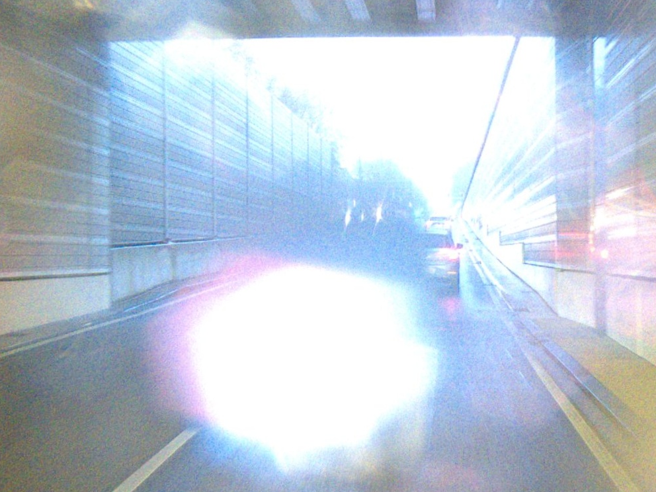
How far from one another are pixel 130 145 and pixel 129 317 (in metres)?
4.93

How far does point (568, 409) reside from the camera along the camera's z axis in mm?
9193

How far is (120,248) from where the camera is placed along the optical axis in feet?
68.4

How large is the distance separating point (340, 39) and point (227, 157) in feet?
41.4

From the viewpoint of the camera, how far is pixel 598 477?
6602mm

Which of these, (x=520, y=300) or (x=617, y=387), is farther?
(x=520, y=300)

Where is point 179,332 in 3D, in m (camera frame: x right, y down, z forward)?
(-2.14, 1.20, 15.78)

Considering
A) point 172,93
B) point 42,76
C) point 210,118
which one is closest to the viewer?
point 42,76

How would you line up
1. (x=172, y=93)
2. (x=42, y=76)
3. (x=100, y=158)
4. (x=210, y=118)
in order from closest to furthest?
(x=42, y=76) < (x=100, y=158) < (x=172, y=93) < (x=210, y=118)

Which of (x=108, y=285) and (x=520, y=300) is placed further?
(x=520, y=300)

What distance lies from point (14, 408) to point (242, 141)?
2481 cm

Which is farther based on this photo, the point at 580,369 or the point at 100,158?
the point at 100,158

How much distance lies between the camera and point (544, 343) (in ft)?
48.9

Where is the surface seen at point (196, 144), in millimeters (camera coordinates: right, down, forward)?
(-3305, -2469, 27543)

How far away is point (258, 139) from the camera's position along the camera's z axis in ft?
119

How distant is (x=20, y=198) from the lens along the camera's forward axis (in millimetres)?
15603

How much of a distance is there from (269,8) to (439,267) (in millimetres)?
8846

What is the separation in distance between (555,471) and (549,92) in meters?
14.4

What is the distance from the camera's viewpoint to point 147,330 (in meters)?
16.2

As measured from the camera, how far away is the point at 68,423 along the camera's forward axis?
8.54m

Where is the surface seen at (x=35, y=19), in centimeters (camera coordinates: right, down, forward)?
(-428, -318, 1614)

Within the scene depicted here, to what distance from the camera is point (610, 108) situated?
49.2ft

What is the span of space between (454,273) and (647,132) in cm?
1287
